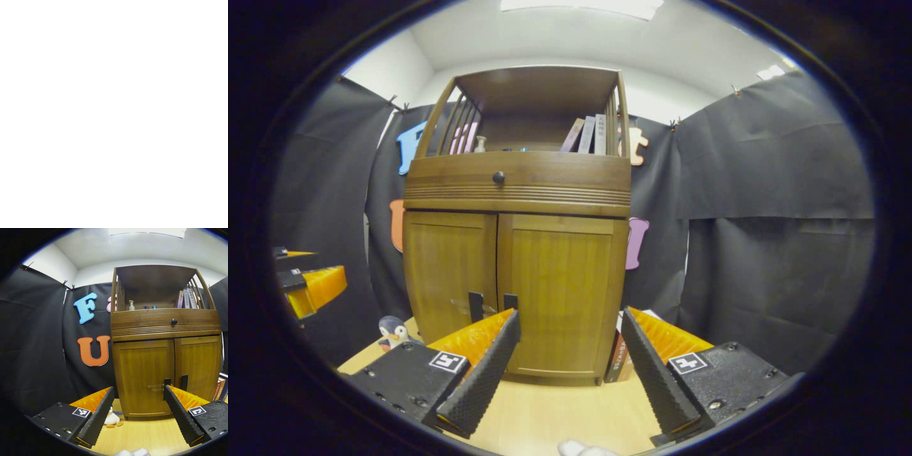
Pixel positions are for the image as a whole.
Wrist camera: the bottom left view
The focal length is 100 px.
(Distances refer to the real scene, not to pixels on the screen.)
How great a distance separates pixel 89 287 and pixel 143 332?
36.56 inches

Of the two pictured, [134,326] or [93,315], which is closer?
[134,326]

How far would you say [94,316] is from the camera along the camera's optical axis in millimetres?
906

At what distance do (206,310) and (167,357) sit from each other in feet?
1.085

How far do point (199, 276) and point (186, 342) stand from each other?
0.510 meters

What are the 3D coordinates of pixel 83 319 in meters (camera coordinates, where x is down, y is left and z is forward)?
(-0.234, 0.299, 0.915)

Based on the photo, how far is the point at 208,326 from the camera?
0.306m

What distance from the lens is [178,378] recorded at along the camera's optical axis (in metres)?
0.359

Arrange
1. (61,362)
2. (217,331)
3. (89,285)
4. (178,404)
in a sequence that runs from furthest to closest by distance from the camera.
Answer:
1. (89,285)
2. (61,362)
3. (217,331)
4. (178,404)

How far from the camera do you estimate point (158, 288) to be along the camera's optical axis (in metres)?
0.660

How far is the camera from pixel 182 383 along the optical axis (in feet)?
1.122

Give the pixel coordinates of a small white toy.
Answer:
(111,419)

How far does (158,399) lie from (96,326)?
786mm

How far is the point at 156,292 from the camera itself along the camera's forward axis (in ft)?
2.296

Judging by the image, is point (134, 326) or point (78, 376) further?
point (78, 376)

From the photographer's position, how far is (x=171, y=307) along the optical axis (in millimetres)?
673

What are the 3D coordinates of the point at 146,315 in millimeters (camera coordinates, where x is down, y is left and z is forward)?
(-129, -132, 401)

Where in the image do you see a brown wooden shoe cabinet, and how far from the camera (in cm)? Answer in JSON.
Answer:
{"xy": [166, 323], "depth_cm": 37.5}

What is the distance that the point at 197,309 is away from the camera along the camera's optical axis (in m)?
0.328
